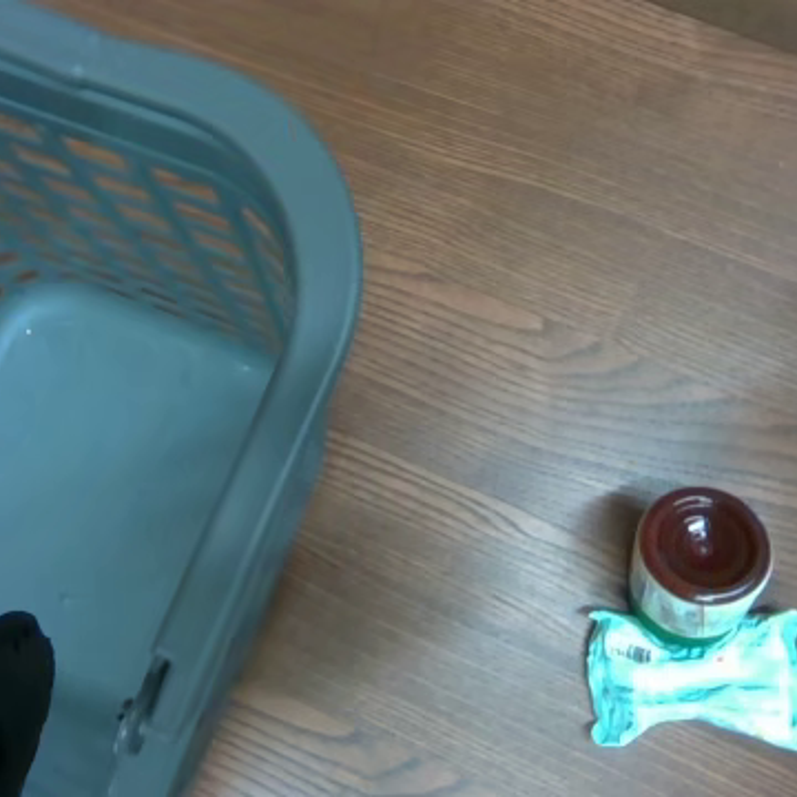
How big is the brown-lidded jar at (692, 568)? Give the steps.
Real size ~ 8.0 cm
Opposite edges: (657, 625), (736, 499)
Apparent size = sqrt((736 - 657)**2 + (625 - 499)**2) = 149 px
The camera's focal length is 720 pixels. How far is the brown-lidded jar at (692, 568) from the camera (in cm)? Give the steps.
Distance = focal length * real size / apparent size = 720 * 8.0 / 149 = 38.7 cm
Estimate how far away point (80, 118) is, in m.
0.224
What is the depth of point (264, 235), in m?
0.257
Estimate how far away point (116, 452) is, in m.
0.444
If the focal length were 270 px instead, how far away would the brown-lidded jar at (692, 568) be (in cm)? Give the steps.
Distance = focal length * real size / apparent size = 270 * 8.0 / 149 = 14.5 cm
